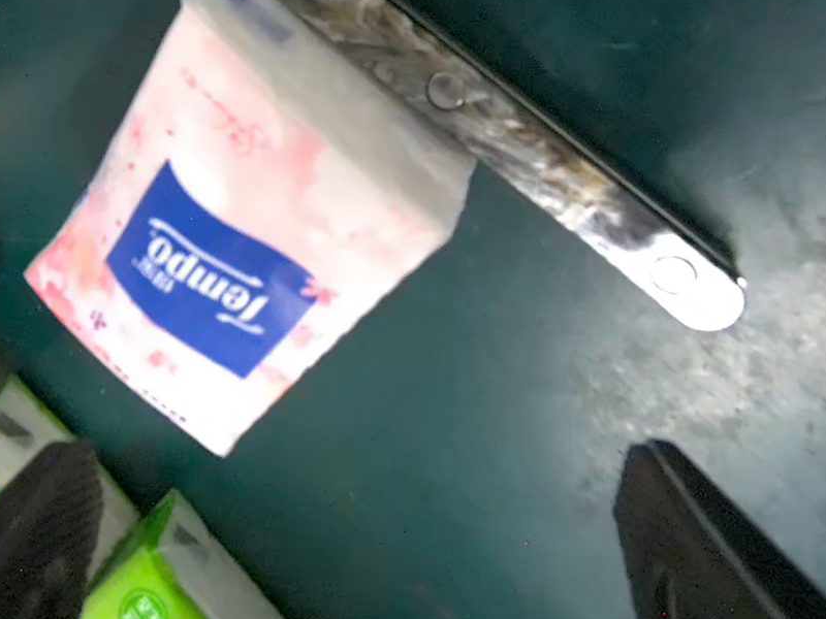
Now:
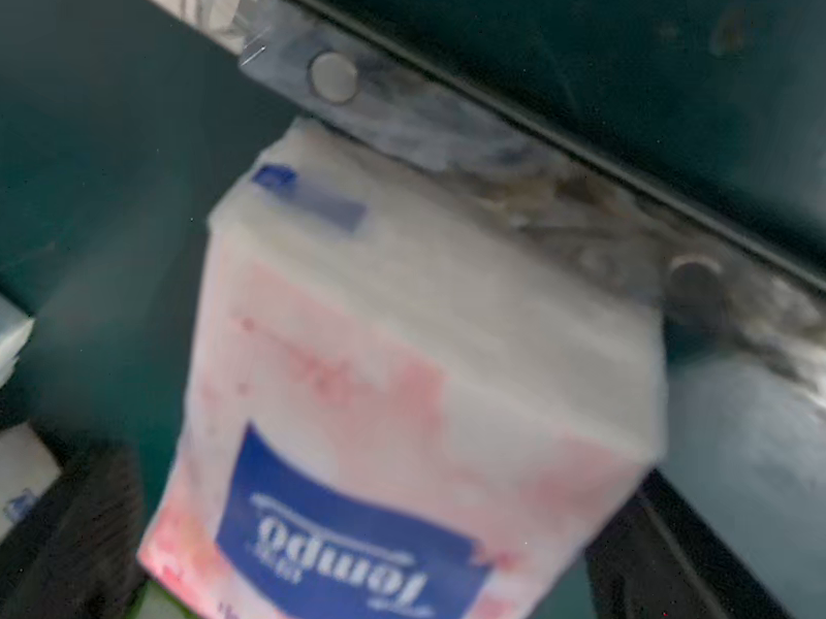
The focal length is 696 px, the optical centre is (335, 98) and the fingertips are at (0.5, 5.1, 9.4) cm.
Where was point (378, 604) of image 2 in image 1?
[225, 317]
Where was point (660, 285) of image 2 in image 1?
[424, 92]
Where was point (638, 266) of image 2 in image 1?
[411, 78]
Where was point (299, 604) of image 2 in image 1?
[163, 312]
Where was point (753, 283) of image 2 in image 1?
[482, 94]
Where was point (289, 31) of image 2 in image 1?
out of view
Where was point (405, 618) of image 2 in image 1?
[241, 332]
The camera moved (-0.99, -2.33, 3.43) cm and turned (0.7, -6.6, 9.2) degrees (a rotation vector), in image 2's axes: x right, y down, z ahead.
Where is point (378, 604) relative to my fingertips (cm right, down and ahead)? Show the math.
Match in image 1: (225, 317)
Lens distortion: small
Corrected for the turn = (225, 317) rotated by (-0.7, 6.6, -9.2) degrees = (342, 333)
Disparity in y = 333 - 604 = -271 px
Pixels from centre = 333 - 98 = 235 px
Depth = (focal length * move down - pixels from centre * move ahead) / disparity = (696 * (-2.33) - 235 * 3.43) / (-271) = (-1621.68 - 806.05) / (-271) = -2427.73 / (-271) = 9.0 cm
Right of the camera ≈ 0.5 cm
Down from the camera ≈ 6.1 cm
From the fingertips = (right, down, depth) - fingertips = (0.5, 6.1, 9.0) - (0.5, 5.1, 9.4) = (0.0, 1.0, -0.4) cm
Between the fingers? yes
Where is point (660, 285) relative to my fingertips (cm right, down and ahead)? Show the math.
Match in image 1: (424, 92)
Lens distortion: small
Corrected for the turn = (424, 92) rotated by (-0.7, 6.6, -9.2) degrees = (505, 79)
Disparity in y = 79 - 285 = -206 px
Pixels from centre = 79 - 98 = -19 px
Depth = (focal length * move down - pixels from centre * move ahead) / disparity = (696 * (-2.33) - (-19) * 3.43) / (-206) = (-1621.68 - (-65.17)) / (-206) = -1556.51 / (-206) = 7.6 cm
Right of the camera = (x - centre x) * depth / focal length = (660 - 335) * 7.6 / 696 = 3.5 cm
Down from the camera = (y - centre y) * depth / focal length = (285 - 98) * 7.6 / 696 = 2.0 cm
From the fingertips = (right, down, depth) - fingertips = (3.5, 2.0, 7.6) - (0.5, 5.1, 9.4) = (3.0, -3.1, -1.8) cm
Between the fingers? no
